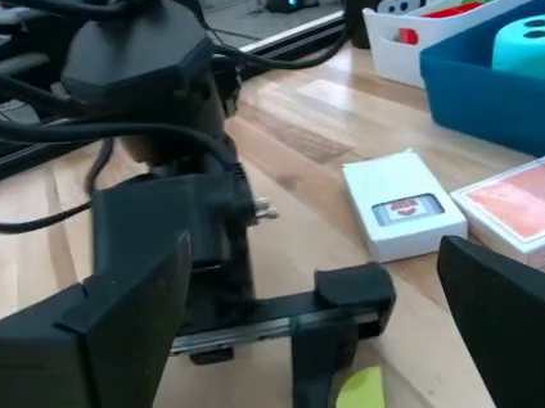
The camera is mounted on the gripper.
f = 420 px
Would a gripper starting at the right edge of the image have more or less risk of hitting the blue tray at (535, 114) than one at the left edge?
more
Were the white card pack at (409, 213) exchanged with an item placed at the very middle of the picture, in which direction, left or right, would the item be carried?
right
